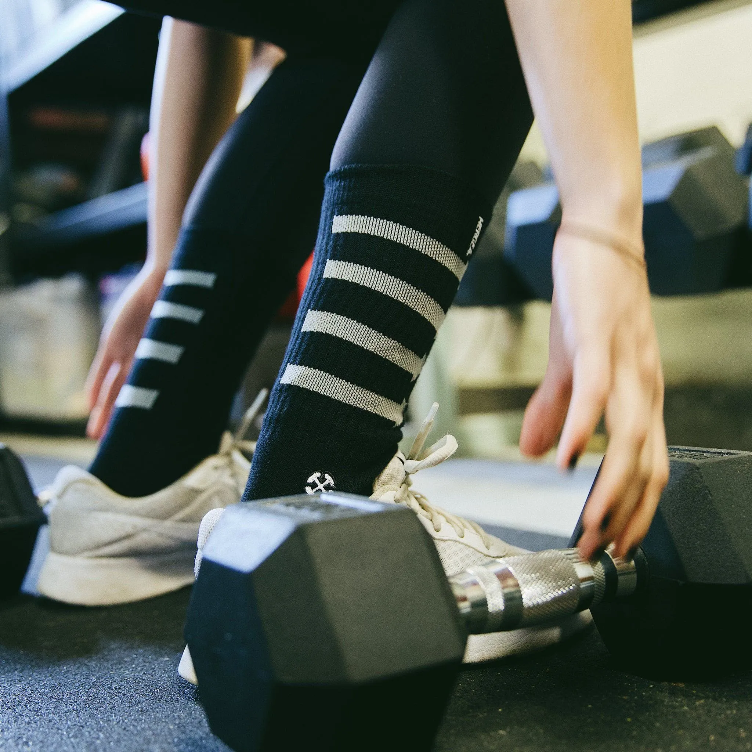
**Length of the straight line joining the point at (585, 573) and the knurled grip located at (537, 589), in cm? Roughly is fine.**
4 cm

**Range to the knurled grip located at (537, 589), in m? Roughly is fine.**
0.60 m

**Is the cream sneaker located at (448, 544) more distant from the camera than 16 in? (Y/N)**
Y

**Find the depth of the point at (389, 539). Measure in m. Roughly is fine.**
0.54 m

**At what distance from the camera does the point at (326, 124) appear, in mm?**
829 mm

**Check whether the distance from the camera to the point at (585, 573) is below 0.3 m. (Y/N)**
N

